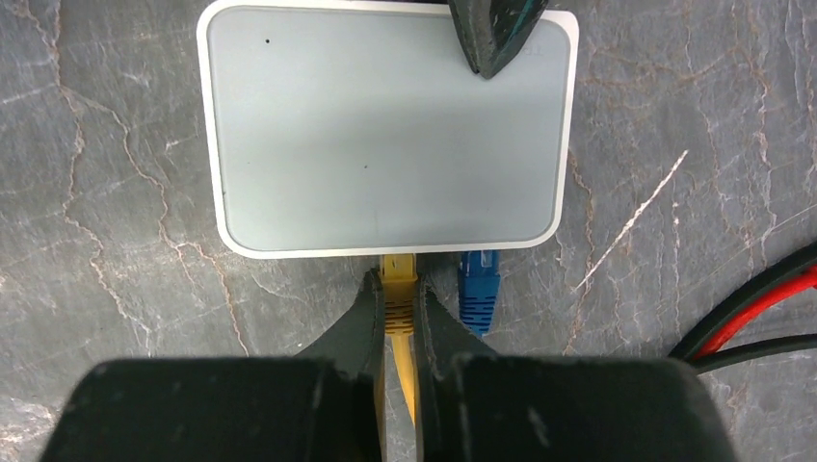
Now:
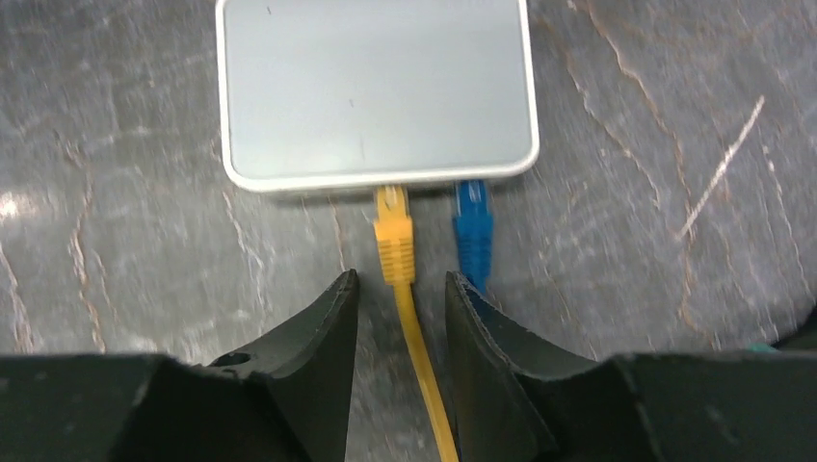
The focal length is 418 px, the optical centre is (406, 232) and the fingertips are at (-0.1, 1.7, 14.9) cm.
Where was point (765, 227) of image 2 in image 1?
[655, 278]
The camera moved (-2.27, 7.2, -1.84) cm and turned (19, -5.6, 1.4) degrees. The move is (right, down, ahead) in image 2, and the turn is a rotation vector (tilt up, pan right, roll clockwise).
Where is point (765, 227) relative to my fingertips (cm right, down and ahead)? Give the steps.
In image 1: (655, 278)
Lens distortion: small
With the camera's turn undone = (655, 278) rotated by (-19, 5.6, -1.4) degrees = (747, 431)
Shift in y = 431 - 227 = 204 px
Pixels from centre = 431 - 232 = 199 px
Depth = (focal length * move down - pixels from centre * move ahead) / shift = (418 * 7.2 - 199 * (-1.84)) / 204 = (3009.6 - (-366.16)) / 204 = 3375.76 / 204 = 16.5 cm
Right of the camera ≈ 14.4 cm
Down from the camera ≈ -0.2 cm
Offset = (right, down, depth) - fingertips = (14.4, -0.2, 16.5) - (-0.1, 1.7, 14.9) = (14.5, -1.9, 1.6) cm
Would closing now pinch that exact spot? no
